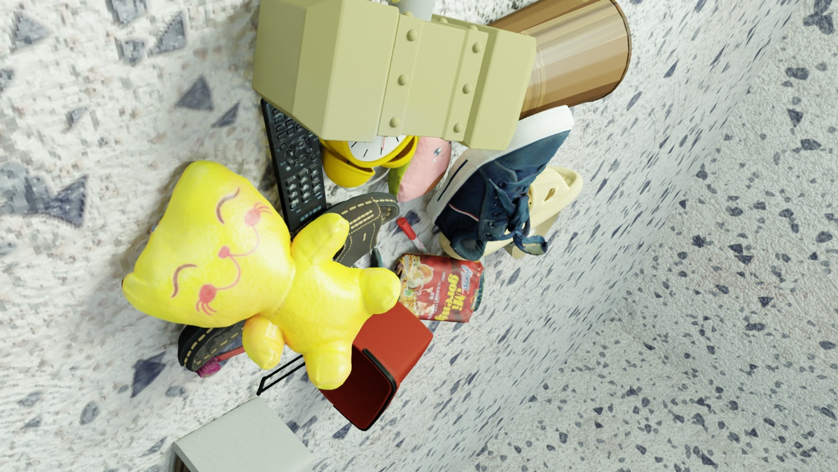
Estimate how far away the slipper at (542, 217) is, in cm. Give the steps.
Opposite edges: (451, 257), (581, 176)
Physical span parallel to the image plane ~ 22.5 cm
Span in the image = sqrt((581 - 451)**2 + (257 - 176)**2) = 153 px
Focal length ~ 600 px
Depth = focal length * physical span / span in the image = 600 * 22.5 / 153 = 88.2 cm
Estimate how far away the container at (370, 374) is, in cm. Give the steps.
Opposite edges: (409, 310), (341, 414)
Physical span parallel to the image plane ~ 16.1 cm
Span in the image = sqrt((409 - 341)**2 + (414 - 310)**2) = 124 px
Depth = focal length * physical span / span in the image = 600 * 16.1 / 124 = 77.9 cm
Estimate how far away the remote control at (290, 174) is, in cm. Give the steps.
Opposite edges: (266, 101), (292, 234)
Physical span parallel to the image plane ~ 11.8 cm
Span in the image = sqrt((292 - 266)**2 + (234 - 101)**2) = 136 px
Depth = focal length * physical span / span in the image = 600 * 11.8 / 136 = 52.1 cm
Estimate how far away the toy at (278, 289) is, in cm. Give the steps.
Opposite edges: (169, 198), (394, 306)
Physical span parallel to the image plane ~ 20.2 cm
Span in the image = sqrt((394 - 169)**2 + (306 - 198)**2) = 250 px
Depth = focal length * physical span / span in the image = 600 * 20.2 / 250 = 48.5 cm
